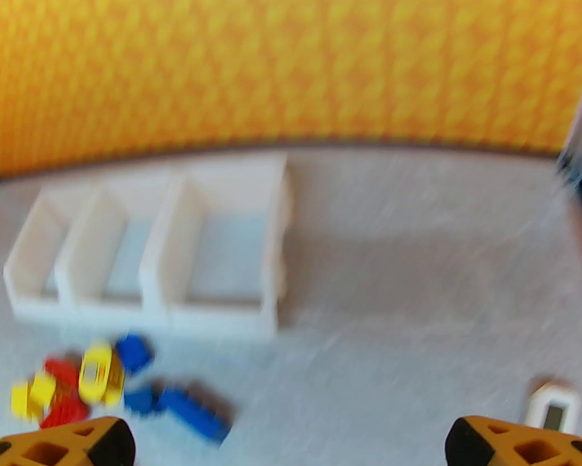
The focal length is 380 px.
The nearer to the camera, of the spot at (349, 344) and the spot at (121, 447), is the spot at (121, 447).
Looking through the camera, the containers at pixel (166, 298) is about 0.35 m away.
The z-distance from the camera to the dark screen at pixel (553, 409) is 0.24 m.
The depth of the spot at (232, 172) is 0.40 m.
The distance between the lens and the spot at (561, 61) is 0.35 m.
